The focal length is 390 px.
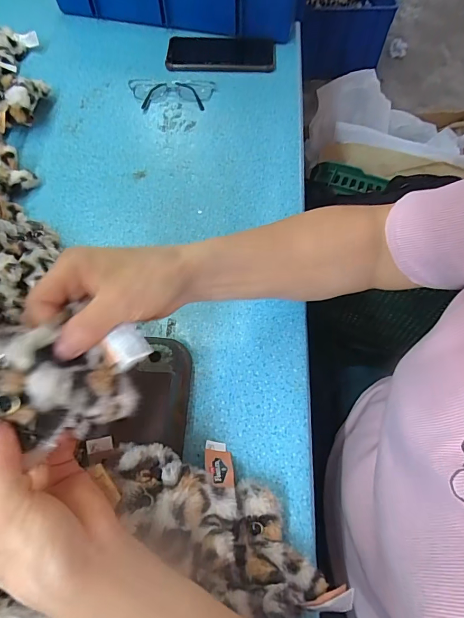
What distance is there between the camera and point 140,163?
0.50m

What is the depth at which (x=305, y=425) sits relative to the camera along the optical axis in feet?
1.13

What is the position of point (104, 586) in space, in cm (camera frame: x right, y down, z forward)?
(-6.4, 14.0, 19.5)

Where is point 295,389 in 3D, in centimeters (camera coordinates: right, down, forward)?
(5.8, 7.4, 35.8)

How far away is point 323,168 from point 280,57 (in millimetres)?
192

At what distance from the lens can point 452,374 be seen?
25.0cm

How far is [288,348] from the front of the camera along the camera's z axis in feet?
1.23

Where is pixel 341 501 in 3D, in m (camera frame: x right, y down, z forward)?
(0.115, 0.204, 0.410)

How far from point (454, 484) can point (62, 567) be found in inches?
8.33

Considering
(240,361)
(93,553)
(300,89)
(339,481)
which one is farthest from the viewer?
(300,89)

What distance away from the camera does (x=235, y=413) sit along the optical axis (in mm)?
346

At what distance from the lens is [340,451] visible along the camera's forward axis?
1.475 ft

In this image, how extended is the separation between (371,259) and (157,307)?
192 millimetres

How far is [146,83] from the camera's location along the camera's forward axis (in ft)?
1.89

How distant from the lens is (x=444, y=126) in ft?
3.55

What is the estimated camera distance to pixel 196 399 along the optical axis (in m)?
0.36

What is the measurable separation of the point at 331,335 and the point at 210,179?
319mm

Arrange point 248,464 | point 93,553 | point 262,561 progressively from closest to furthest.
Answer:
point 93,553
point 262,561
point 248,464

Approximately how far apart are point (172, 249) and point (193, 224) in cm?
20.8

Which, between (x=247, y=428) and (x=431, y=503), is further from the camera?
(x=247, y=428)

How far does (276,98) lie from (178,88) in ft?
0.47

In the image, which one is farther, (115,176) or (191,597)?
(115,176)

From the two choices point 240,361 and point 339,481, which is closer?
point 240,361
